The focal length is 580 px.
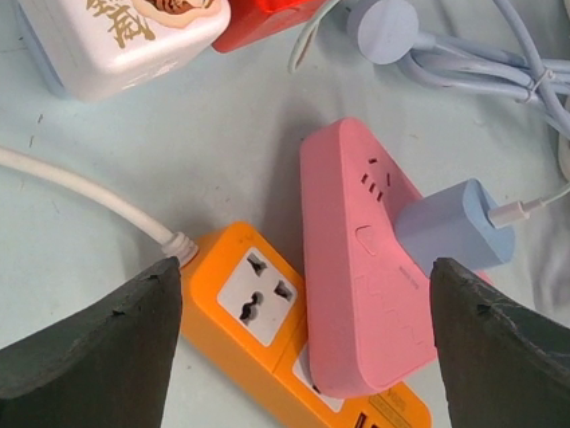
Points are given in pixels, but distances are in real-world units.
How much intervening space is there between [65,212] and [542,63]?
0.275 m

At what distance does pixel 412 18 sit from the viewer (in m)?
0.301

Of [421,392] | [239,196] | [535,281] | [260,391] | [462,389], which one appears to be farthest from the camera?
[535,281]

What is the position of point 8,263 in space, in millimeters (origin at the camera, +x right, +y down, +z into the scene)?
(-119, 21, 254)

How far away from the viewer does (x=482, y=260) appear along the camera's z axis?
27.3cm

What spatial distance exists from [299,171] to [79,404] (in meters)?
0.237

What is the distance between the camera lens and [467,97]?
14.39 inches

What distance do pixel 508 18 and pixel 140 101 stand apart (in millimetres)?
214

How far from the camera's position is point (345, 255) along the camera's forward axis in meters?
0.265

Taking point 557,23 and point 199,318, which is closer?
point 199,318

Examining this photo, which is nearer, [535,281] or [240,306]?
[240,306]

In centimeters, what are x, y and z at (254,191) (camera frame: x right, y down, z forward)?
(-1.6, -1.2, 30.3)

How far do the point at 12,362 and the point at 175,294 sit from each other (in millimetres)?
59

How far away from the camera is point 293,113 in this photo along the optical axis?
313mm

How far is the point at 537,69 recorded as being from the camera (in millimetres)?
330

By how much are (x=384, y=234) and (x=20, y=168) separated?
16.6 centimetres

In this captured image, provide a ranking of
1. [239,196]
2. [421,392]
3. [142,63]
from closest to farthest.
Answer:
1. [142,63]
2. [239,196]
3. [421,392]

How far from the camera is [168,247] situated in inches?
10.40

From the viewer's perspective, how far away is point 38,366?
0.082 meters

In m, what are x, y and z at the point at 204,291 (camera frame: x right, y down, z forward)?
(-0.034, 0.033, 0.248)

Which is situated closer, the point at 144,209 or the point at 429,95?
the point at 144,209

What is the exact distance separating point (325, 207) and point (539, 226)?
0.630 feet

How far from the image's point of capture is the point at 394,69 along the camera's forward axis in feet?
1.121
